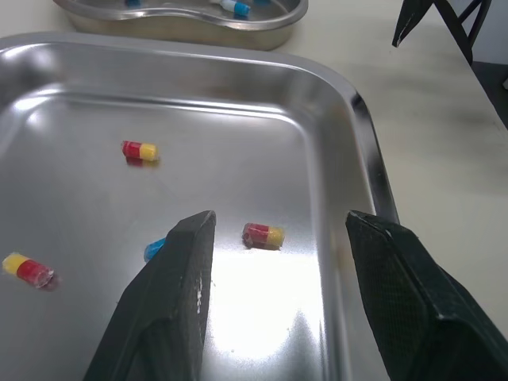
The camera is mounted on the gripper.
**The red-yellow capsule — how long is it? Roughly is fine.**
2 cm

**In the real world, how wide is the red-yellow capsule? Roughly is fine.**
1 cm

